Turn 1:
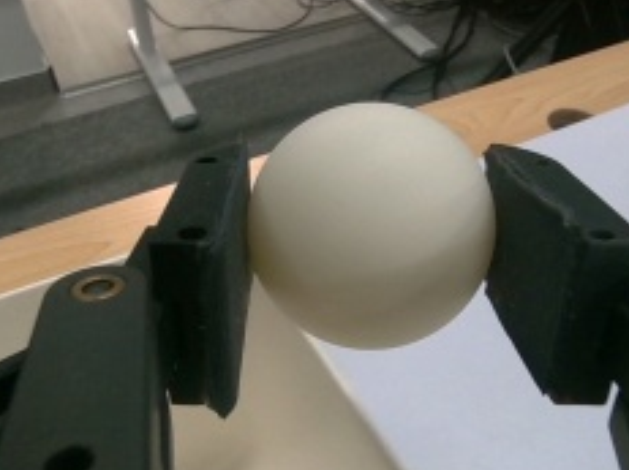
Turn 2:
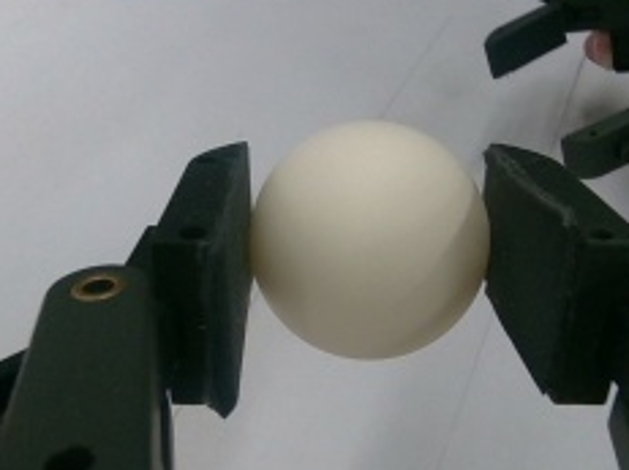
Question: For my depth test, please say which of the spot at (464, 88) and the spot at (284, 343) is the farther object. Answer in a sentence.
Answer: Between the spot at (464, 88) and the spot at (284, 343), the more distant from the lens is the spot at (464, 88).

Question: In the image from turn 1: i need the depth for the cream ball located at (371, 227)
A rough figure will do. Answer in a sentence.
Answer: The distance between the lens and the cream ball located at (371, 227) is 0.1 metres.

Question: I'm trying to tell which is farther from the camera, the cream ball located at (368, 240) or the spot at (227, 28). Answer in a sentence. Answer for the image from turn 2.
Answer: Looking at the cream ball located at (368, 240) and the spot at (227, 28), the one further back is the spot at (227, 28).

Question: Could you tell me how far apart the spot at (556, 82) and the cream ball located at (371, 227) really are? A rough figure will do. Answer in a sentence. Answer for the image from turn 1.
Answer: The actual distance between the spot at (556, 82) and the cream ball located at (371, 227) is close to 0.5 metres.

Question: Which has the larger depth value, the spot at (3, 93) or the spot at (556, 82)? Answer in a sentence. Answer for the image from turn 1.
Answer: Looking at the spot at (3, 93) and the spot at (556, 82), the one further back is the spot at (3, 93).

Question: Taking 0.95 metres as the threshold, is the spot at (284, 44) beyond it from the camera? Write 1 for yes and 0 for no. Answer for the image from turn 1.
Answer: 1

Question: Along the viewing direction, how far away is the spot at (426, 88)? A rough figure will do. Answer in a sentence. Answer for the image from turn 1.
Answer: The picture puts the spot at (426, 88) at a depth of 1.8 metres.

